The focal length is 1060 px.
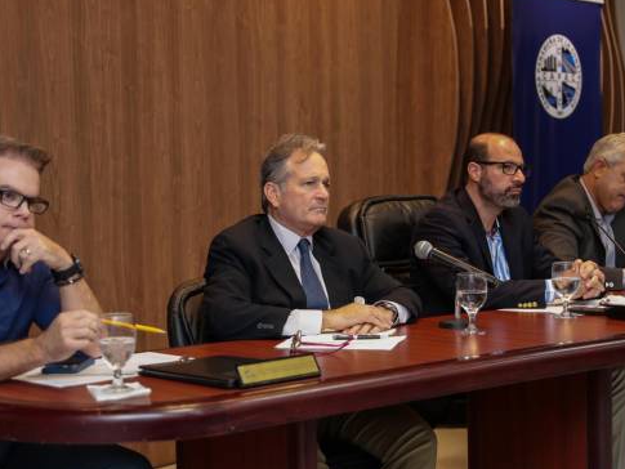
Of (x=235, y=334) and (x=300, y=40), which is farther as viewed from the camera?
(x=300, y=40)

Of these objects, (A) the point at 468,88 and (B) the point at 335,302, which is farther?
(A) the point at 468,88

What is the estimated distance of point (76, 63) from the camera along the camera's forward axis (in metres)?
3.92

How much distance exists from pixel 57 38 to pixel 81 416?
2393 mm

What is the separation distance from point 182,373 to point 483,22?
3877 mm

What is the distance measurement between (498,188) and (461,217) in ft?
0.59

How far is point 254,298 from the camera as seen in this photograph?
291 centimetres

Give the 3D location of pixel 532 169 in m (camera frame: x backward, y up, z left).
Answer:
(-5.54, 0.34, -1.16)

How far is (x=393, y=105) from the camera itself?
16.9 feet

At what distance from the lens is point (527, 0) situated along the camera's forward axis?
5384mm

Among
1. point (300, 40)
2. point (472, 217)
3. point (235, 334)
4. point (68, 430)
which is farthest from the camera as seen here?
point (300, 40)

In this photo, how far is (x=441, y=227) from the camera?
11.2 ft

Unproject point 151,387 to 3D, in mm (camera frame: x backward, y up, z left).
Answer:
(-1975, -285, 301)

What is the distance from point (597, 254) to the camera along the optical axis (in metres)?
3.99

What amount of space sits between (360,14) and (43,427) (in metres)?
3.56

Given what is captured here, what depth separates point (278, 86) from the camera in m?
4.63

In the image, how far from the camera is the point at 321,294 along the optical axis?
3013 mm

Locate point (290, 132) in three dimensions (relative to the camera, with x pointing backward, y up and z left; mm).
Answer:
(-4687, 454, 97)

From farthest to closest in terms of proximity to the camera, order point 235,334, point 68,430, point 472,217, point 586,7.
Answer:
1. point 586,7
2. point 472,217
3. point 235,334
4. point 68,430

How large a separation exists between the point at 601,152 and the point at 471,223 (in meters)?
0.82

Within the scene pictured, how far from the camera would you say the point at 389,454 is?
2.63 m

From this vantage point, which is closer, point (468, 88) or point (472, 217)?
point (472, 217)

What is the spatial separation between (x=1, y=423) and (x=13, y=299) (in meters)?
0.61
